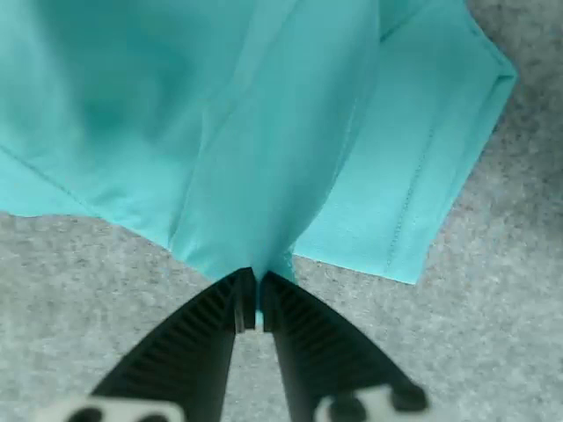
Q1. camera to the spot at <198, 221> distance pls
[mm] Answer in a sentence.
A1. Along the camera's viewing axis, the spot at <198, 221> is 178 mm out.

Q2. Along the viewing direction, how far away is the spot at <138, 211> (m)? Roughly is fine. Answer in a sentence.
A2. The spot at <138, 211> appears at a camera distance of 0.18 m.

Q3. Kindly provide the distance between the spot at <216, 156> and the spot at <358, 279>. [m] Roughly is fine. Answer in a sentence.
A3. The real-world distance between the spot at <216, 156> and the spot at <358, 279> is approximately 0.10 m.

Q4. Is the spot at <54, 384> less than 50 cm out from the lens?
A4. Yep.

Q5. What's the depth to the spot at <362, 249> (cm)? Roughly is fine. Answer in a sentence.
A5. Along the camera's viewing axis, the spot at <362, 249> is 20 cm out.

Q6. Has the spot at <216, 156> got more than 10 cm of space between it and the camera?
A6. Yep.

